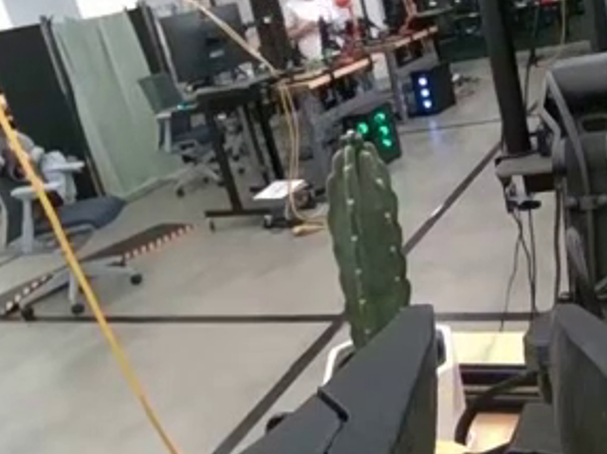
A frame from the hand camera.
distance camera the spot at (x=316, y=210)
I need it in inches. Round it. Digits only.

180

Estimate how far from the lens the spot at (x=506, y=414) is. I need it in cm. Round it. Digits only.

77

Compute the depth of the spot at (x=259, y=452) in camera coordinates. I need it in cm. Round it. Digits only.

6

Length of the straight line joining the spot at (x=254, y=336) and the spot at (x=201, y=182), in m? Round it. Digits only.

2.79

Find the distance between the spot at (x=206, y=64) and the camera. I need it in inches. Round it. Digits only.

179

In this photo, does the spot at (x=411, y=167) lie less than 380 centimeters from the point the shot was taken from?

No.

